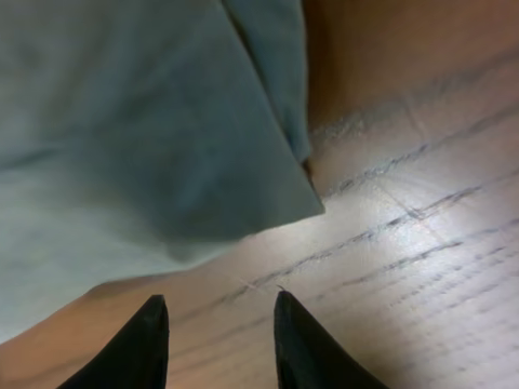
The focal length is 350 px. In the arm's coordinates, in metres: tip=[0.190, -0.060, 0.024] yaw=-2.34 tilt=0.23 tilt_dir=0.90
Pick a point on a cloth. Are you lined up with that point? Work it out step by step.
Cloth: at (93, 149)
Spot straight below the gripper: (242, 242)
Offset right in the picture ≈ -0.055 m
Offset up in the picture ≈ 0.032 m
Picture right, in the arm's axes = (cos(yaw), sin(yaw)) = (cos(-2.34), sin(-2.34)) = (-0.696, -0.718)
Picture up, in the arm's axes = (-sin(yaw), cos(yaw)) = (0.718, -0.696)
Move = offset right * picture right + offset up * picture up = -0.055 * (-0.696, -0.718) + 0.032 * (0.718, -0.696) = (0.061, 0.017) m
Target = tip + move = (0.190, -0.060) + (0.061, 0.017) = (0.251, -0.043) m
Length of the move = sqrt(0.061^2 + 0.017^2) = 0.063 m
Lined up (within 0.02 m)? 0.063 >= 0.02, so no
